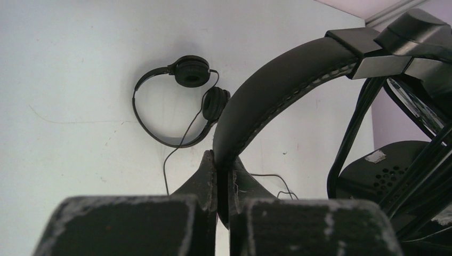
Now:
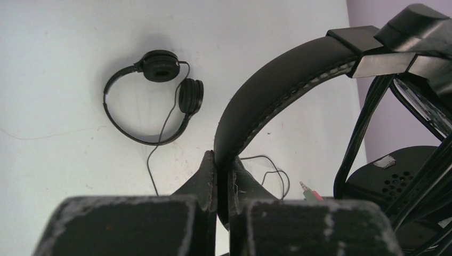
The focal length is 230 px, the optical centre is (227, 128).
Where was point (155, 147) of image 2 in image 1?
[174, 149]
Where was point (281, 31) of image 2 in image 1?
hidden
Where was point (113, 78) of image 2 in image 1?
[146, 76]
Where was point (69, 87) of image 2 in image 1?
[103, 79]
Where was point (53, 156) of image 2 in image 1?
[75, 143]
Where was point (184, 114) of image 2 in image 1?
[206, 121]
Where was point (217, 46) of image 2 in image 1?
[245, 62]
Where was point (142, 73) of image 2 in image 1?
[173, 76]
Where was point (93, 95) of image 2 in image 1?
[123, 90]
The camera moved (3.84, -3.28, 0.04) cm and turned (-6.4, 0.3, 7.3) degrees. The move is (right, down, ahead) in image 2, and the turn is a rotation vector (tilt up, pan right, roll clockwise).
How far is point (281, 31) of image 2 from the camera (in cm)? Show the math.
Same point in image 1: hidden, so can't triangulate
Depth by eye ≈ 60.8 cm
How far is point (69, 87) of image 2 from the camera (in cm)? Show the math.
Same point in image 1: (103, 79)
Lens distortion: small
With the camera's turn undone = (103, 79) rotated by (6.4, -0.3, -7.3) degrees = (91, 68)
Shift in x = 91 - 69 = 22 px
Pixels from centre = 91 - 227 = -136 px
Depth = (focal length * move right - pixels from centre * move ahead) / shift = (230 * 3.84 - (-136) * 0.04) / 22 = (883.2 - (-5.44)) / 22 = 888.64 / 22 = 40.4 cm
